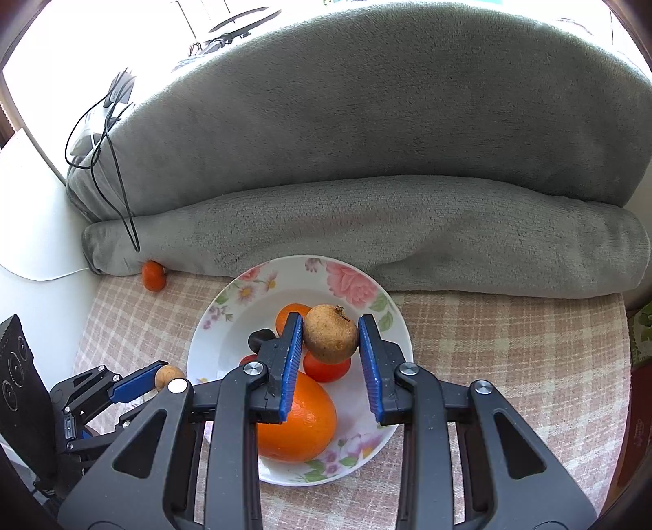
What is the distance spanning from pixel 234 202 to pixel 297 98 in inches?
4.48

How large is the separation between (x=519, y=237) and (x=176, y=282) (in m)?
0.370

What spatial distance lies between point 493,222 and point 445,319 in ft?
0.272

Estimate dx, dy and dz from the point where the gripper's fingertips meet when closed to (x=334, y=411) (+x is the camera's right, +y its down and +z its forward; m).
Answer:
(0.003, 0.056, 0.002)

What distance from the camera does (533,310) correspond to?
0.153 metres

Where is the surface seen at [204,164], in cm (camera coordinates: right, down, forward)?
(-11.3, -8.6, 20.1)

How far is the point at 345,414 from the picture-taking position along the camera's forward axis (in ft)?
0.482

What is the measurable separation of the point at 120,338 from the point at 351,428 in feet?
1.165

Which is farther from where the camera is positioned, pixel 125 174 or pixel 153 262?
pixel 153 262

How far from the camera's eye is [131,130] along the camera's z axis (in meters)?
0.170

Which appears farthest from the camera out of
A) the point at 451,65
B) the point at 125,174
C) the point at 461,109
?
the point at 125,174

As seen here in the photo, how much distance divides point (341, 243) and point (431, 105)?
0.121 m

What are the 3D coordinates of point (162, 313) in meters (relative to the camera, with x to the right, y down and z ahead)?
(-0.213, 0.072, 0.269)

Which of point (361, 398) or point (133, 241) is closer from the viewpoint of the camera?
point (361, 398)

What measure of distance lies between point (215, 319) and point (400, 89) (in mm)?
226

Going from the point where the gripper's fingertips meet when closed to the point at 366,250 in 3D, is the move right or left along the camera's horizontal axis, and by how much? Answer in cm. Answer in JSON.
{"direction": "right", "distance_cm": 2.8}

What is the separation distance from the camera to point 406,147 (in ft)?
0.499

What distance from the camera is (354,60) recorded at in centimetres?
10.9

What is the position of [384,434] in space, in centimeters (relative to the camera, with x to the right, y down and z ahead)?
(3.4, 10.5, 11.9)

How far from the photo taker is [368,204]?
0.567 ft

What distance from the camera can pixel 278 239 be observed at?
216 millimetres

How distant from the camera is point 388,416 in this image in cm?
6.5

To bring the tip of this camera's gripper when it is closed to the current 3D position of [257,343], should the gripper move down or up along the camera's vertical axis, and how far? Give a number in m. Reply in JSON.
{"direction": "down", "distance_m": 0.030}

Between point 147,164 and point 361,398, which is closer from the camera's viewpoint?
point 361,398

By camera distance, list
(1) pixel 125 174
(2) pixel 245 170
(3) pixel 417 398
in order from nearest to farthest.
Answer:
(3) pixel 417 398, (2) pixel 245 170, (1) pixel 125 174

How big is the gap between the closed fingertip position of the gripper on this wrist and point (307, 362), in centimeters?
4.8

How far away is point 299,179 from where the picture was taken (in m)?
0.199
